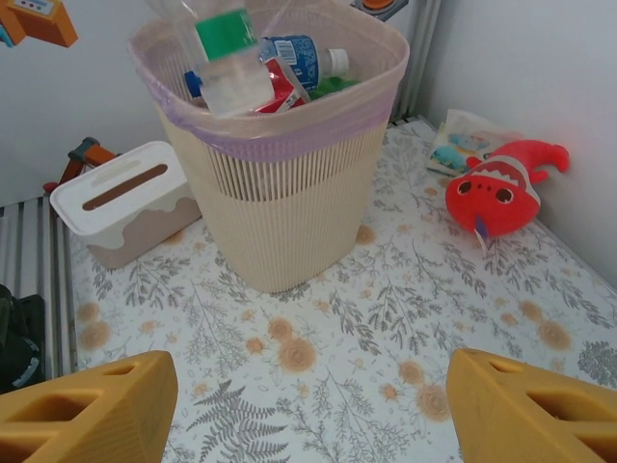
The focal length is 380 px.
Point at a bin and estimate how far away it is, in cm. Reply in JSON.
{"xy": [281, 182], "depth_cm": 37.4}
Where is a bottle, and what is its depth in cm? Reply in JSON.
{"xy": [215, 33], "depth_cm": 27.8}
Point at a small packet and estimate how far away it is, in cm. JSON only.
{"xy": [468, 135], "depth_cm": 66.8}
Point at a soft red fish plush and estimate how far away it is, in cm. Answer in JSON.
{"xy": [494, 200], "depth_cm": 54.4}
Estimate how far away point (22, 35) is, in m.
0.491
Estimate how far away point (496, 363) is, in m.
0.082
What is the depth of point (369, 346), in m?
0.488
